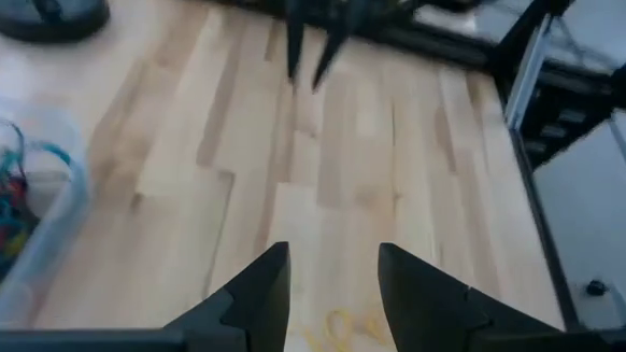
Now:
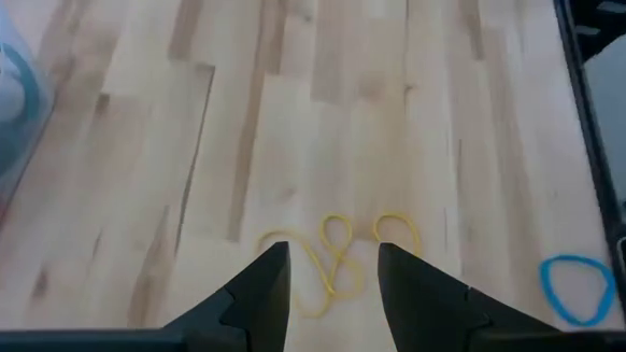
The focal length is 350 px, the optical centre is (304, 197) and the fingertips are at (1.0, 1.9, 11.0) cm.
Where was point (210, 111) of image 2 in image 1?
[229, 213]
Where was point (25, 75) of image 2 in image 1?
[75, 177]
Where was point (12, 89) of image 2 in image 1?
[67, 191]
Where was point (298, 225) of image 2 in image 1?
[305, 321]
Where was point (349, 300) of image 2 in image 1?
out of view
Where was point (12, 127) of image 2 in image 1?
[62, 224]
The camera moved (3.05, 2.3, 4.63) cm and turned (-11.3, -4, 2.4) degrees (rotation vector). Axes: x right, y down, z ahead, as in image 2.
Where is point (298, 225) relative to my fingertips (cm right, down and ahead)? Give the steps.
In image 1: (305, 321)
Lens distortion: small
Without the rotation = (305, 321) rotated by (11.3, 4, -2.4) degrees = (332, 247)
Parallax in x = 332 − 298 = 34 px
Pixels from centre = 332 − 304 = 28 px
Depth = (focal length × move right − pixels from centre × move ahead) / parallax = (350 × 3.05 − 28 × 4.63) / 34 = (1067.5 − 129.64) / 34 = 937.86 / 34 = 27.6 cm
Right of the camera = (x − centre x) × depth / focal length = (298 − 304) × 27.6 / 350 = -0.5 cm
Down from the camera = (y − centre y) × depth / focal length = (225 − 197) × 27.6 / 350 = 2.2 cm
Offset = (right, down, depth) − fingertips = (-0.5, 2.2, 27.6) − (1.0, 1.9, 11.0) = (-1.5, 0.3, 16.6) cm
Between the fingers? no
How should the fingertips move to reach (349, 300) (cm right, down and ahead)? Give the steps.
In image 1: out of view, so can't triangulate
Estimated depth ≈ 25.7 cm
Right of the camera = (x − centre x) × depth / focal length = (349 − 304) × 25.7 / 350 = 3.3 cm
Down from the camera = (y − centre y) × depth / focal length = (300 − 197) × 25.7 / 350 = 7.6 cm
Offset = (right, down, depth) − fingertips = (3.3, 7.6, 25.7) − (1.0, 1.9, 11.0) = (2.3, 5.7, 14.7) cm
Between the fingers? no
